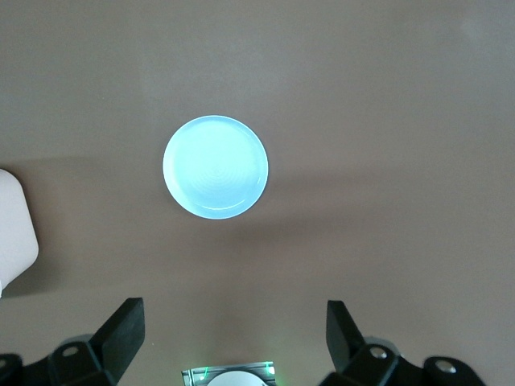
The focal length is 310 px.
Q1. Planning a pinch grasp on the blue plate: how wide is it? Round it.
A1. 7 inches

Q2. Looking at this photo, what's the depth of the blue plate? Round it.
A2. 22 inches

